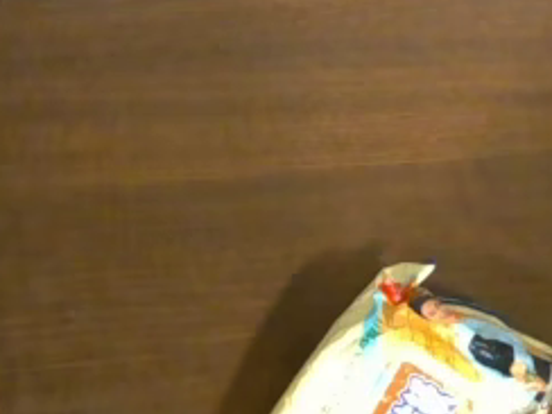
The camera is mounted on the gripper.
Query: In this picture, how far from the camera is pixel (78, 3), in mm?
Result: 506 millimetres
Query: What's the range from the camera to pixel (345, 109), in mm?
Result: 466 millimetres
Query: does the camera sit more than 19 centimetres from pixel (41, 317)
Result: yes
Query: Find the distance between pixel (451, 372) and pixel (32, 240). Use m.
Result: 0.257 metres
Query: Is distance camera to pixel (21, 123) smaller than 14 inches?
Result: no
